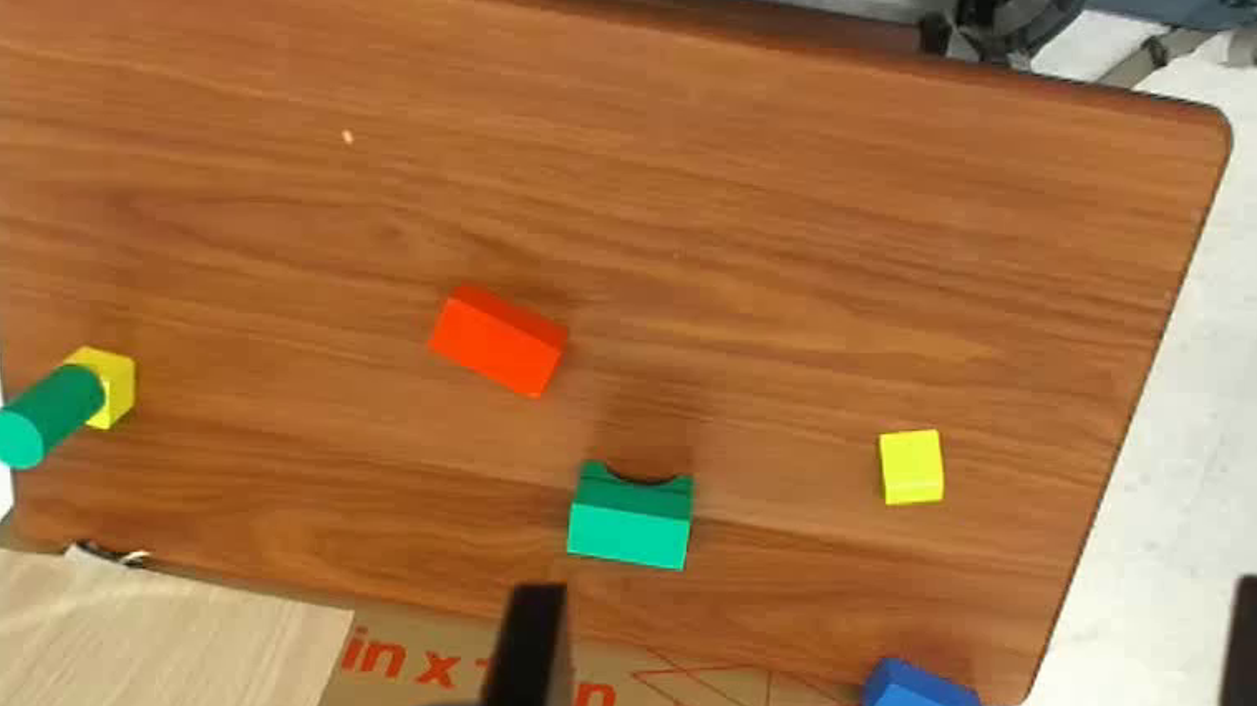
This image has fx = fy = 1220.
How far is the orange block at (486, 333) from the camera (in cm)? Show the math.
Physical size ≈ 6.2 cm
Edge pixels: (441, 311), (554, 366)
Apparent size = √((554 − 441)² + (366 − 311)²) = 126 px
Depth = focal length × physical size / apparent size = 1220 × 6.2 / 126 = 60.0 cm
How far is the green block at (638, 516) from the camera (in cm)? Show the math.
Physical size ≈ 5.9 cm
Edge pixels: (573, 506), (691, 524)
Apparent size = √((691 − 573)² + (524 − 506)²) = 119 px
Depth = focal length × physical size / apparent size = 1220 × 5.9 / 119 = 60.5 cm
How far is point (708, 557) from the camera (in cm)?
67.3
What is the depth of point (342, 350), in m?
0.64
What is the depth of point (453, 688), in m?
0.68
